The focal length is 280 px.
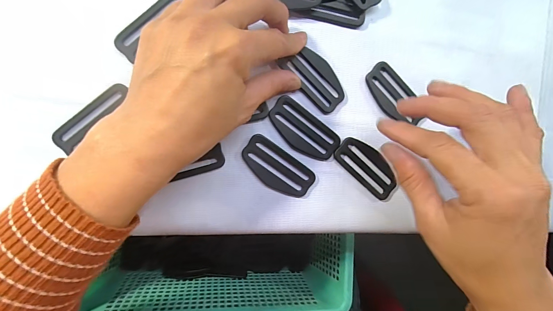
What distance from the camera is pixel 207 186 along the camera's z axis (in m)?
0.212

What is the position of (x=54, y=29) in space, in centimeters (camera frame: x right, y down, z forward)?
(-29.1, -16.6, 37.1)

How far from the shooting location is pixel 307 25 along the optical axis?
0.706 feet

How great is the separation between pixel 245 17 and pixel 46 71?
35.2 centimetres

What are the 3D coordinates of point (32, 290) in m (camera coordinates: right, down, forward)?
(-0.129, 0.071, 0.150)

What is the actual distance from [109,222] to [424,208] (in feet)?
0.592

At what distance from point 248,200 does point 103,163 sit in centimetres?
10.3

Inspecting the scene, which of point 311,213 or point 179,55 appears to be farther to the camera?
point 311,213

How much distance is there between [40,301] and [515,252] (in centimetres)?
25.1

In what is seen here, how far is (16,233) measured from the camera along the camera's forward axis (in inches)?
5.78

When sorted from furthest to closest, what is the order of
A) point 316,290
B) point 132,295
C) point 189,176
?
1. point 316,290
2. point 132,295
3. point 189,176

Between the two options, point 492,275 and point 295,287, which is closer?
point 492,275

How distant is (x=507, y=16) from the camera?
0.244 meters

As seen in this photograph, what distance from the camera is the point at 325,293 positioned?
1.138 ft

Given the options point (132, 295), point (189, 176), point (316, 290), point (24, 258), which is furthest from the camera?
point (316, 290)

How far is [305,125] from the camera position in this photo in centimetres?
22.1

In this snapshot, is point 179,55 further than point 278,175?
No

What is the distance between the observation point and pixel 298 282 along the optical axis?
37.8 cm

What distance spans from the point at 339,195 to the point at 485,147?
4.13 inches

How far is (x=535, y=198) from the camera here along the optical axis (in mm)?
139

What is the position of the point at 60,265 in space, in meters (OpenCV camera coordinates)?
(-0.115, 0.059, 0.150)

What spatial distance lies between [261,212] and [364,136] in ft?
0.332

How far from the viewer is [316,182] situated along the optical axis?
226 millimetres
